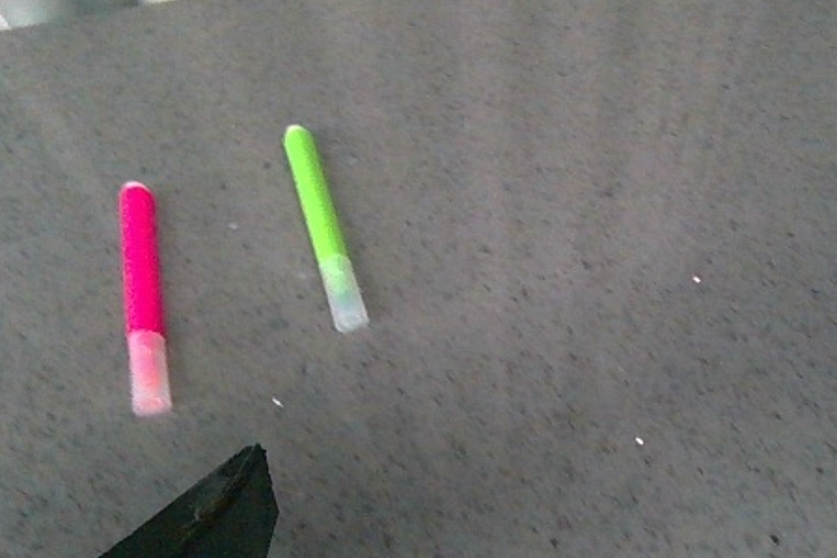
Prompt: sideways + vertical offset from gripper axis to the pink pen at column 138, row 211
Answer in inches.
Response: 7.6 inches to the left; 3.0 inches down

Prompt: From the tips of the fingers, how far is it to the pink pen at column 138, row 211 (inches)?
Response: 13.4 inches

